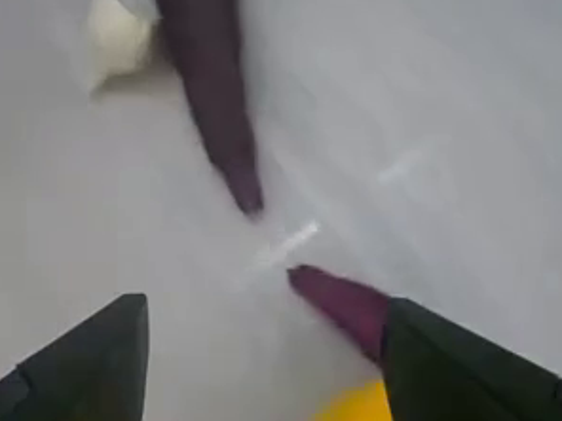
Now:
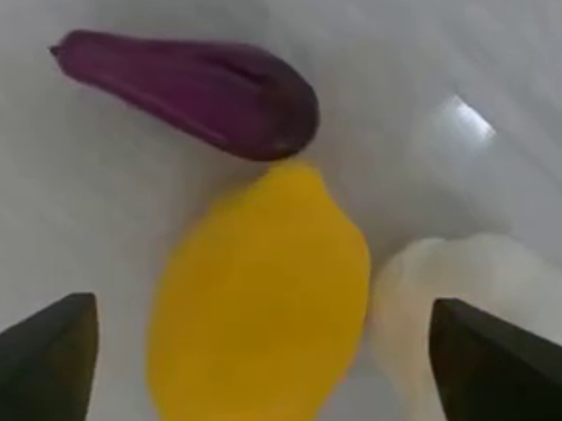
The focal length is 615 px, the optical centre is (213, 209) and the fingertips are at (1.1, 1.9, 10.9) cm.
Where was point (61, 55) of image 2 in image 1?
[293, 274]
